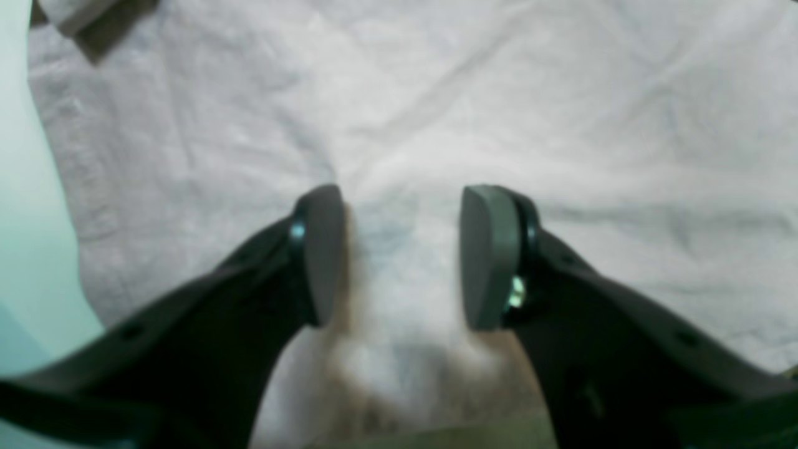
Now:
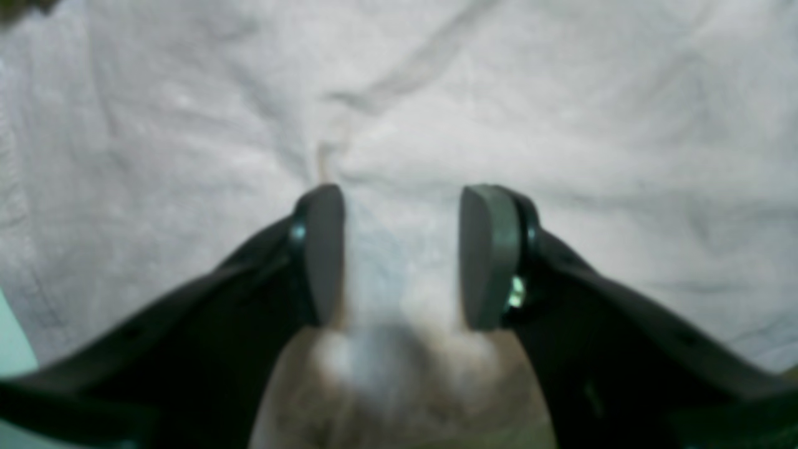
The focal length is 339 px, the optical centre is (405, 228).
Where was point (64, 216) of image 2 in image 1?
[147, 230]
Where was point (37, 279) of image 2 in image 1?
[123, 282]
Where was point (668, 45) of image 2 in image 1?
[643, 79]
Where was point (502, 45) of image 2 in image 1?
[496, 86]
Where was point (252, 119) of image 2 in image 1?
[293, 152]
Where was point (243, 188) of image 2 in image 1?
[285, 207]
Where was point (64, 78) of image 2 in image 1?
[151, 124]
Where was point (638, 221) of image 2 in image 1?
[623, 231]
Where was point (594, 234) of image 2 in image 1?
[583, 243]
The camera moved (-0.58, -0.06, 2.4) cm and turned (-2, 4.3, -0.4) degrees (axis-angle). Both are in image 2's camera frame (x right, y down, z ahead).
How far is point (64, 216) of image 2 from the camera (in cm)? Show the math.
Match in image 1: (147, 230)
Lens distortion: small
With the camera's turn undone = (147, 230) rotated by (2, -4.3, 0.4) degrees = (104, 216)
Parallax in x = 104 - 64 = 40 px
Pixels from centre = 104 - 405 = -301 px
Depth = (focal length × move right - pixels from centre × move ahead) / parallax = (339 × (-0.58) - (-301) × 2.4) / 40 = (-196.62 - (-722.4)) / 40 = 525.78 / 40 = 13.1 cm
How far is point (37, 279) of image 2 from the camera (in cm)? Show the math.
Match in image 1: (123, 282)
Lens distortion: too large to triangulate
Estimated depth ≈ 12.7 cm
